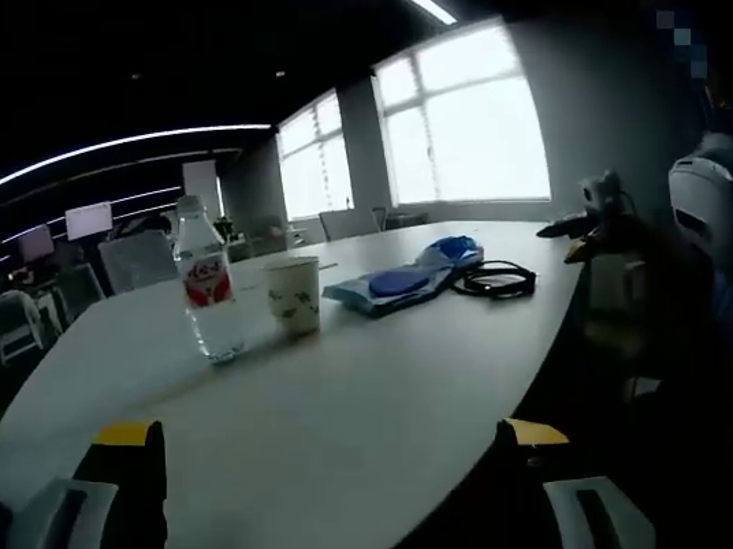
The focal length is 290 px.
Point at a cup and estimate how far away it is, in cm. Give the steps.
Location: (291, 277)
Opposite edges: (268, 297), (319, 295)
Apparent span = sqrt((319 - 268)^2 + (297 - 295)^2) = 51 px
Real span: about 5.7 cm
Distance from the camera = focal length * real span / apparent span = 290 * 5.7 / 51 = 32.4 cm
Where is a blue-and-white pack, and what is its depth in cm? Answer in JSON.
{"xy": [379, 292], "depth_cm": 40.6}
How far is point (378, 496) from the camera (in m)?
0.116
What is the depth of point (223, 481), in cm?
13.1
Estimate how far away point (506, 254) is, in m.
0.609
